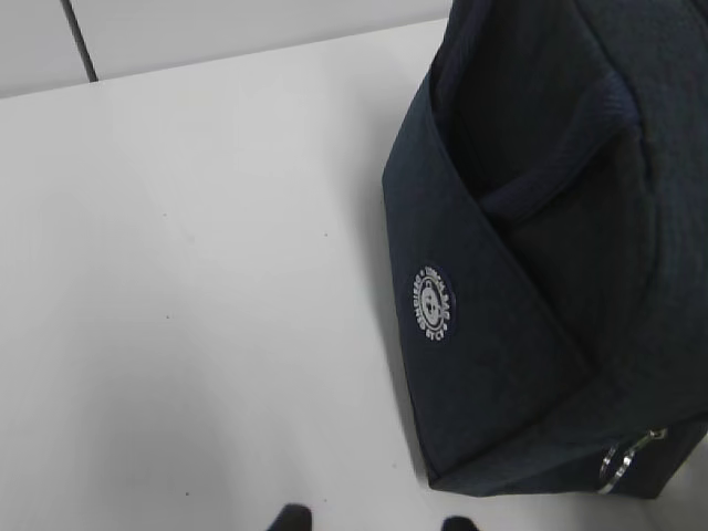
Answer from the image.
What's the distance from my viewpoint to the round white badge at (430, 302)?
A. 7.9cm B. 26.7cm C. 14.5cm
B. 26.7cm

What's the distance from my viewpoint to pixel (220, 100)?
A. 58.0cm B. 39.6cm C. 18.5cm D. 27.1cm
B. 39.6cm

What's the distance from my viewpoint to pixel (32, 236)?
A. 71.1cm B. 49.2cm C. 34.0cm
C. 34.0cm

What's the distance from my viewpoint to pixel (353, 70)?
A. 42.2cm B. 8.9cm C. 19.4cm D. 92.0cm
A. 42.2cm

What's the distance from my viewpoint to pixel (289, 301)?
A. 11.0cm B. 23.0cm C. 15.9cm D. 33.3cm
D. 33.3cm

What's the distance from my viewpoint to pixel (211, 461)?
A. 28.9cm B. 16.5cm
A. 28.9cm

